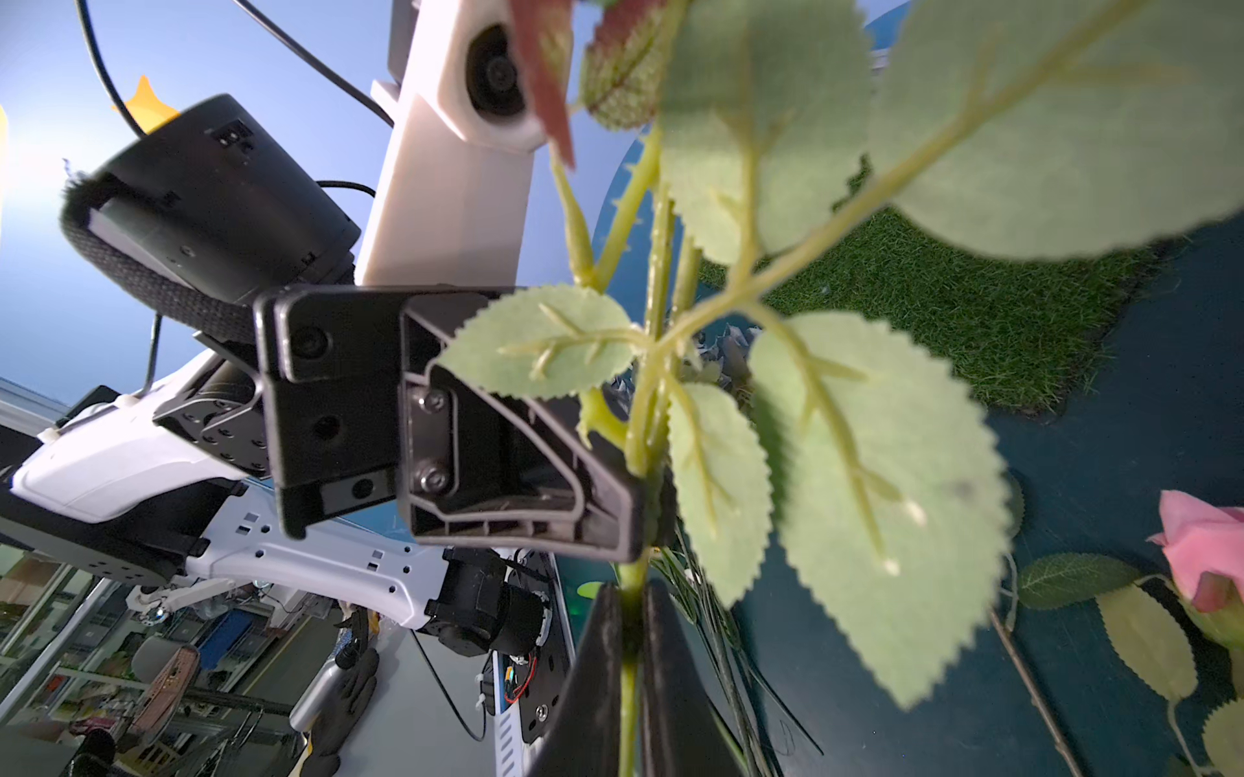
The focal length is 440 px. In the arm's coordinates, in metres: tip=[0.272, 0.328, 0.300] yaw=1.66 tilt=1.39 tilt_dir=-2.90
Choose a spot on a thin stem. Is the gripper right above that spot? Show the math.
Thin stem: pixel (1004, 635)
Going straight down, the gripper lands: below the image
Gap right in the image ≈ 0.058 m
Gap up in the image ≈ 0.062 m
Image right, in the arm's axes = (cos(yaw), sin(yaw)) = (cos(1.66), sin(1.66)) = (-0.089, 0.996)
Image up, in the arm's axes = (-sin(yaw), cos(yaw)) = (-0.996, -0.089)
Move = gap right × image right + gap up × image up = 0.058 × (-0.089, 0.996) + 0.062 × (-0.996, -0.089) = (-0.067, 0.052) m
Target = tip + move = (0.272, 0.328) + (-0.067, 0.052) = (0.205, 0.380) m
Length of the move = √((-0.067)² + 0.052²) = 0.085 m
Lined up (within 0.02 m)? 0.085 ≥ 0.02, so no
